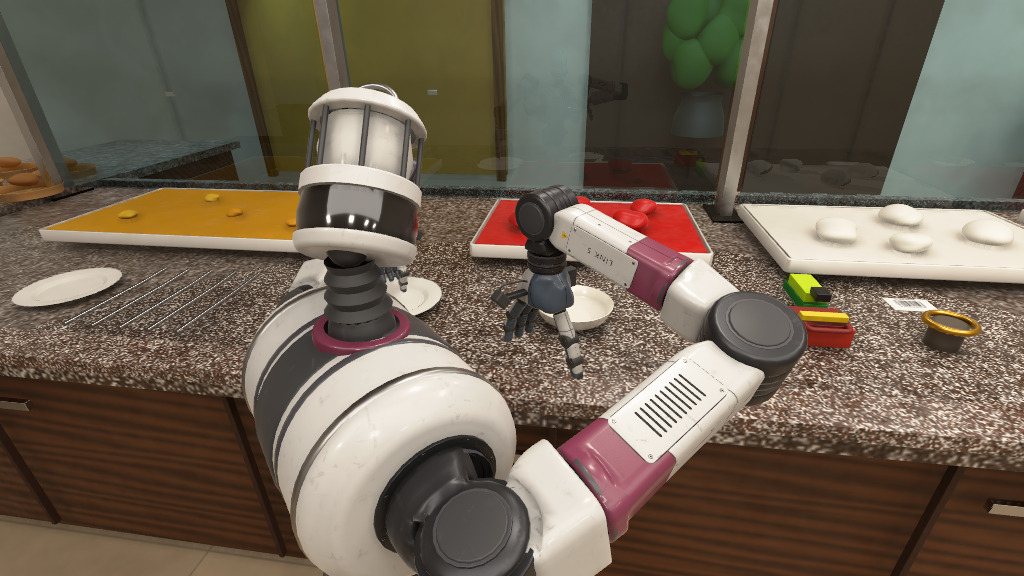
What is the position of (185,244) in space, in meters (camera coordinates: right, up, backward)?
(-1.134, 0.151, -1.682)

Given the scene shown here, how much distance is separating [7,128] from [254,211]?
273.4 centimetres

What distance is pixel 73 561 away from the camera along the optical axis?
1.665 meters

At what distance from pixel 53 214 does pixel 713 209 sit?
2922mm

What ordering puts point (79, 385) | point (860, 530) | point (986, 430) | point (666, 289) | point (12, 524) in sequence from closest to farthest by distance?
point (666, 289)
point (986, 430)
point (860, 530)
point (79, 385)
point (12, 524)

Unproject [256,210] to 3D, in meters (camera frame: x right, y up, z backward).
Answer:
(-1.014, 0.307, -1.921)

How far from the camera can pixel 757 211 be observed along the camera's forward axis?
179.7 centimetres

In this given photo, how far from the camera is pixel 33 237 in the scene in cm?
191.7

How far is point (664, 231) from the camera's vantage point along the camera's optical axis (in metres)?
1.627

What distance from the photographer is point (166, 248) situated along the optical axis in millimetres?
1785

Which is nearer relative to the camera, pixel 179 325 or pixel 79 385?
pixel 179 325

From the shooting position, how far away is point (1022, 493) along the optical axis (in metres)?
1.098

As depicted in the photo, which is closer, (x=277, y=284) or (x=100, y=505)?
(x=277, y=284)

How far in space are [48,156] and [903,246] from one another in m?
3.585

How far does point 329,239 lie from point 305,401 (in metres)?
0.155

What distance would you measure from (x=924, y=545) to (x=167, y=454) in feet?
7.001

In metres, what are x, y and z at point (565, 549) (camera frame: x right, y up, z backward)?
(0.041, -0.198, -0.367)

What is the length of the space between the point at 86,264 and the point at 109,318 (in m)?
0.606

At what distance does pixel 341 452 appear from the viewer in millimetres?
402

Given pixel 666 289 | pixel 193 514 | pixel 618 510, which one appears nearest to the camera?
pixel 618 510

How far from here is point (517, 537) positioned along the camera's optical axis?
14.32 inches

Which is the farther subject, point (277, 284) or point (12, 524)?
point (12, 524)

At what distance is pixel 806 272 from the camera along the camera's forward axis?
1407mm
